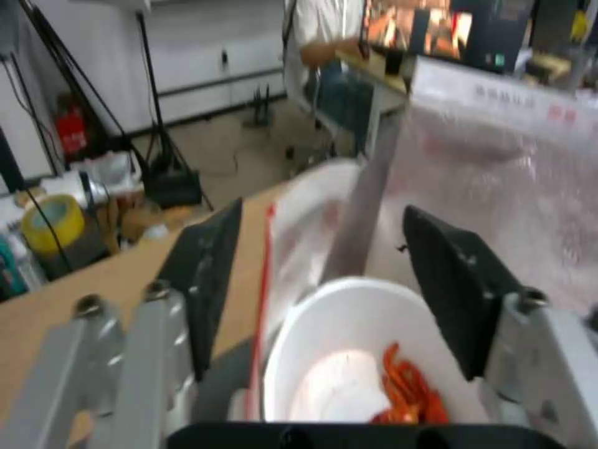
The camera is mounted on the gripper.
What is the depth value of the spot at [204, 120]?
approx. 2.95 metres
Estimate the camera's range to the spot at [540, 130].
approx. 0.29 metres
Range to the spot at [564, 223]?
approx. 0.28 metres
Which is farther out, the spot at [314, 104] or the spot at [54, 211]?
the spot at [314, 104]
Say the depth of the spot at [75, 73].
approx. 2.21 metres
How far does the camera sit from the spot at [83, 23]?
approx. 2.14 metres
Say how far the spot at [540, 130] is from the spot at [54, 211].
approx. 1.05 metres
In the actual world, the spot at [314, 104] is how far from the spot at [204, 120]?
approx. 1.38 metres
